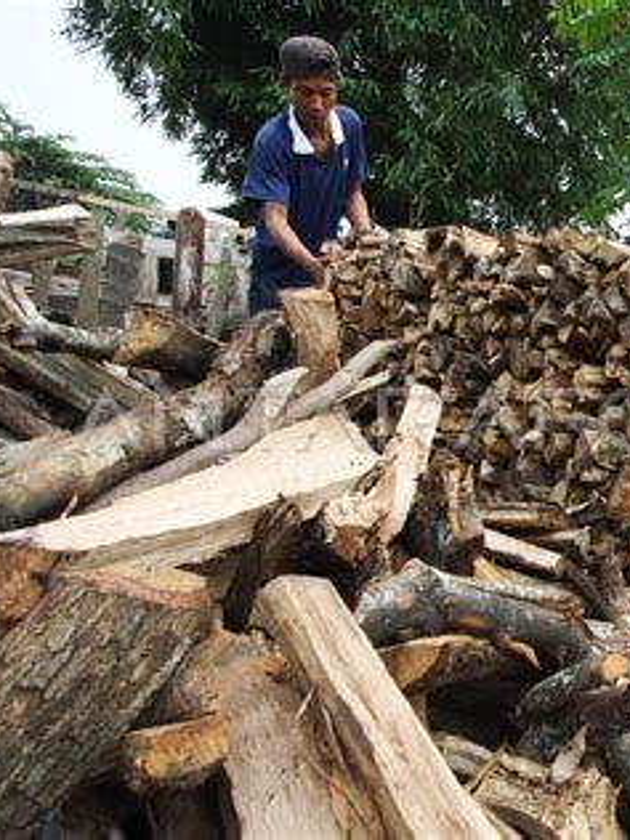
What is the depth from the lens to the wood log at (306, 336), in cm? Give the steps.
Edges: (302, 288), (324, 380)
Actual size parallel to the image plane: about 27.3 cm
Size in the image = sqrt((324 - 302)^2 + (380 - 288)^2) = 95 px
Focal length: about 950 px
Depth = focal length * actual size / size in the image = 950 * 27.3 / 95 = 273.0 cm
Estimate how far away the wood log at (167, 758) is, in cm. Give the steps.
Edges: (118, 769), (227, 744)
Actual size parallel to the image plane: about 16.6 cm
Size in the image = sqrt((227 - 118)^2 + (769 - 744)^2) = 112 px
Depth = focal length * actual size / size in the image = 950 * 16.6 / 112 = 140.8 cm
